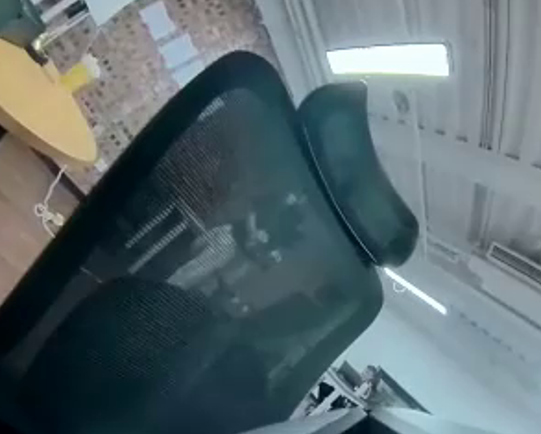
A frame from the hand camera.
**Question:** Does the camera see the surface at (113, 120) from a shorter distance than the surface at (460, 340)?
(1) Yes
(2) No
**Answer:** (1) Yes

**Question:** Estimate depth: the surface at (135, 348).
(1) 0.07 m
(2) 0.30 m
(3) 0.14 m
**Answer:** (2) 0.30 m

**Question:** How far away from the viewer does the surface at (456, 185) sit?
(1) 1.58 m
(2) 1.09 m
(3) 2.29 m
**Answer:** (3) 2.29 m

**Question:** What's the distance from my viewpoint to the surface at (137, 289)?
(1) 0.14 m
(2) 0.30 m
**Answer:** (2) 0.30 m

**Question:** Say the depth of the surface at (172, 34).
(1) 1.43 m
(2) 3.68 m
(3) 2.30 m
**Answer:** (3) 2.30 m

